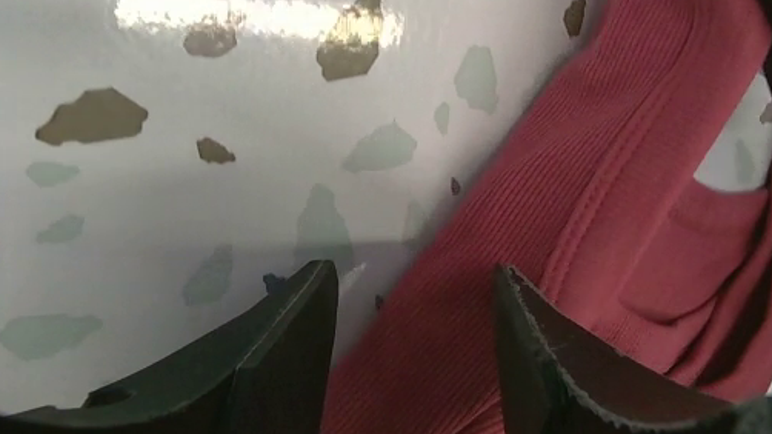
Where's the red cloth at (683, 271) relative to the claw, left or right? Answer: right
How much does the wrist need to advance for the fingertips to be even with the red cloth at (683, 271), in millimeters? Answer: approx. 47 millimeters
